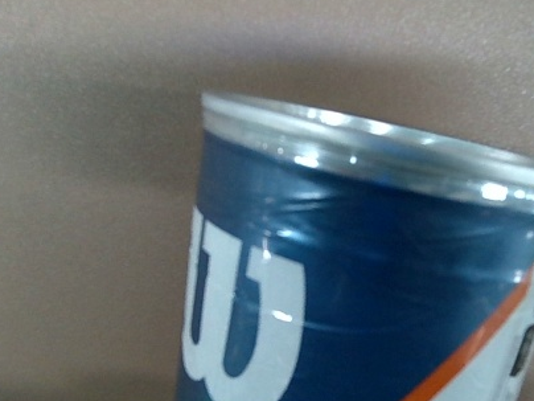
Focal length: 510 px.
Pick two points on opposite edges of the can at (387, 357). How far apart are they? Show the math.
Physical span ≈ 7.6 cm
Edges: (183, 337), (523, 371)
Apparent span = sqrt((523 - 183)^2 + (371 - 337)^2) = 342 px
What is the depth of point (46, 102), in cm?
13.4
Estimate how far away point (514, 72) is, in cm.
12.5
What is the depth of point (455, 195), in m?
0.092
